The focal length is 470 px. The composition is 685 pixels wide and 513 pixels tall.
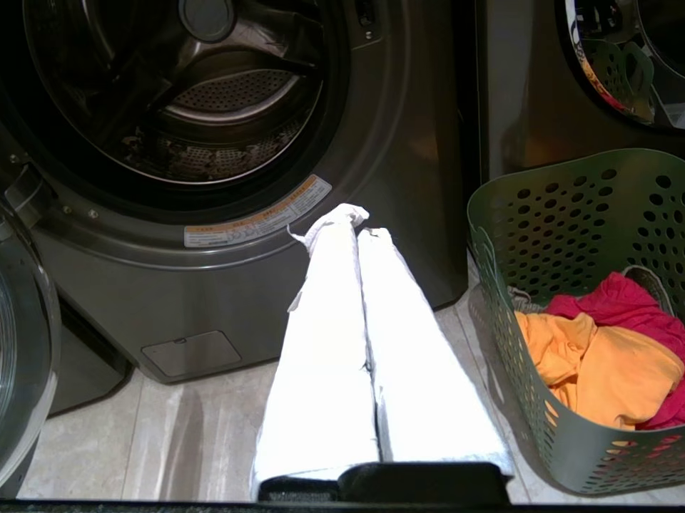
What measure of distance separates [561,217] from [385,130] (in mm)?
312

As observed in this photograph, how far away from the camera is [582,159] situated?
25.89 inches

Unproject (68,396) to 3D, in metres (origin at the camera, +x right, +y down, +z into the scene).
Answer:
(-0.555, 0.283, 0.894)

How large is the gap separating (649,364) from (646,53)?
14.59 inches

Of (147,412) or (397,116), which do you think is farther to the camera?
(147,412)

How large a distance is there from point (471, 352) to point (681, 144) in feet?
1.412

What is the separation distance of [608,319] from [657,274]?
0.101m

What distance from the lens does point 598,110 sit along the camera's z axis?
24.07 inches

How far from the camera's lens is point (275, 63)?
102.1 centimetres

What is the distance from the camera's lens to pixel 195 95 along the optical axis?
40.75 inches

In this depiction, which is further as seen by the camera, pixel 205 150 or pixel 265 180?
pixel 205 150

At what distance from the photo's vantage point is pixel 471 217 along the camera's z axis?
653mm

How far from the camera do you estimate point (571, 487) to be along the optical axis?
0.619 metres

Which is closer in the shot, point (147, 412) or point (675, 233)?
point (675, 233)

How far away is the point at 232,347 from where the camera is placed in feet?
2.769

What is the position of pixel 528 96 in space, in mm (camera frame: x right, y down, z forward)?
(232, -202, 601)

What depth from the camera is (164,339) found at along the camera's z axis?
31.65 inches
